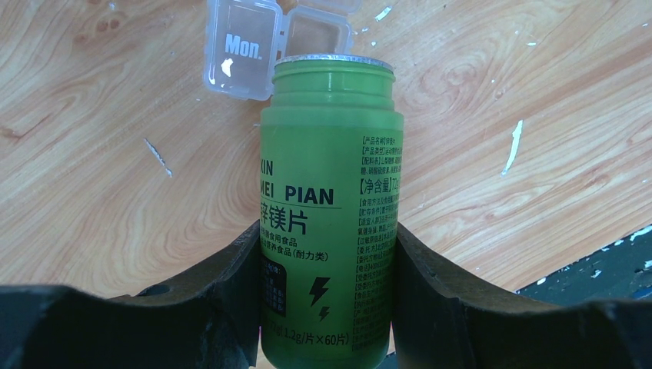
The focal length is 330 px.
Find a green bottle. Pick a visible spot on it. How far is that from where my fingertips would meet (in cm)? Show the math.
Where the fingertips would meet: pixel (328, 226), depth: about 14.9 cm
Green bottle: pixel (331, 123), depth: about 9.3 cm
Ahead = object depth - fingertip depth = 9.3 - 14.9 = -5.6 cm
Right of the fingertips: about 0.1 cm
Down from the fingertips: about -3.5 cm
Straight-line distance = sqrt(ahead^2 + right^2 + down^2) = sqrt((-5.6)^2 + 0.1^2 + (-3.5)^2) = 6.6 cm
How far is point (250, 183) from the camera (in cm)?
18.3
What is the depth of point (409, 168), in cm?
19.0
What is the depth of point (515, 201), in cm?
20.8
